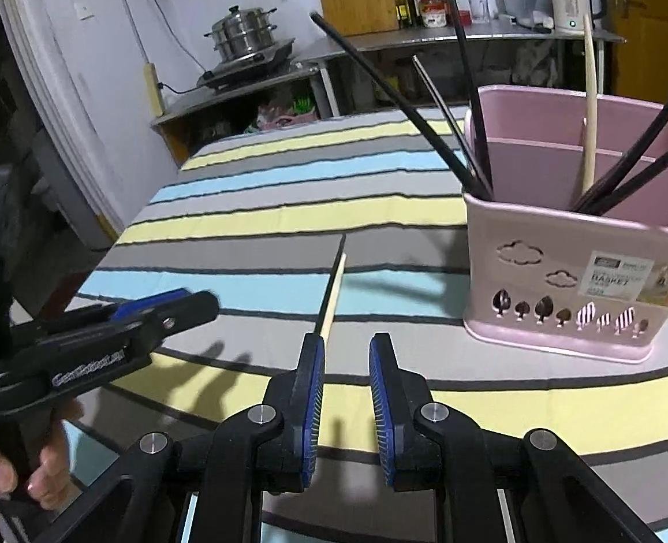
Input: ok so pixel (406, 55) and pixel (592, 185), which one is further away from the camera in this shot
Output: pixel (406, 55)
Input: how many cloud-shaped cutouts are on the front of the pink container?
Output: There are two cloud-shaped cutouts.
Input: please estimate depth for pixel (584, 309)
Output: 17.0 centimetres
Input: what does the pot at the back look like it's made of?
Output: It looks like shiny metal, probably stainless steel.
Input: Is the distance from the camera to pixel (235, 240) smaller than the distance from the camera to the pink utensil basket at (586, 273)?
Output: no
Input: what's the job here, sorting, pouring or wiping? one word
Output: Sorting
